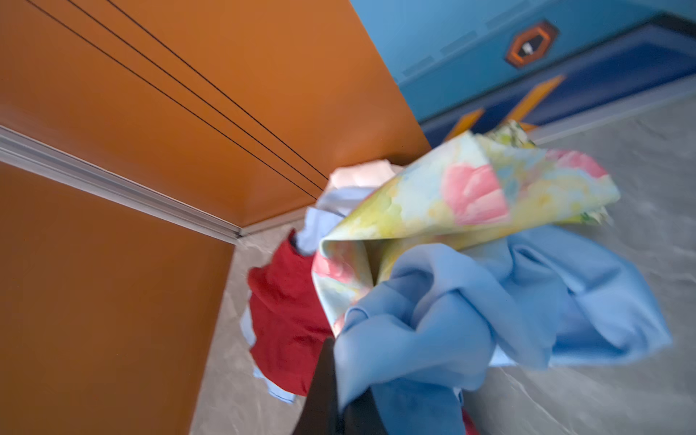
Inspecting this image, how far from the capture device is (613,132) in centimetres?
27.4

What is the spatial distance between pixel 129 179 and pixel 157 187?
0.055m

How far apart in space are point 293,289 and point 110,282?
440 mm

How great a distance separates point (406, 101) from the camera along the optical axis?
0.328 m

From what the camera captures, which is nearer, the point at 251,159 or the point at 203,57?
the point at 203,57

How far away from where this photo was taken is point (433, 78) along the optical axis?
29.8cm

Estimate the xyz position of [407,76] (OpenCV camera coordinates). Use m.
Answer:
(0.083, -0.154, 0.299)

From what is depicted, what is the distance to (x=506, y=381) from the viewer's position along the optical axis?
25.1 centimetres

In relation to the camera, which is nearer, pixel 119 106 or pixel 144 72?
pixel 144 72

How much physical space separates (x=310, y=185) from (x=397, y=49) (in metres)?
0.303

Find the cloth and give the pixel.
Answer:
[433,320]

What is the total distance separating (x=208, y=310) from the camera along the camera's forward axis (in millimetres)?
663

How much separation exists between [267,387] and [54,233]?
1.637 ft

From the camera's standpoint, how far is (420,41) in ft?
0.864

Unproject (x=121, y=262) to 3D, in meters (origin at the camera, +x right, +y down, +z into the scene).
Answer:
(-0.486, 0.109, 0.545)

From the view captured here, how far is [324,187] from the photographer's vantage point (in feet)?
1.726

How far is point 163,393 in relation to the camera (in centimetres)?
55.0

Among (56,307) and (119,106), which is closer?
(119,106)
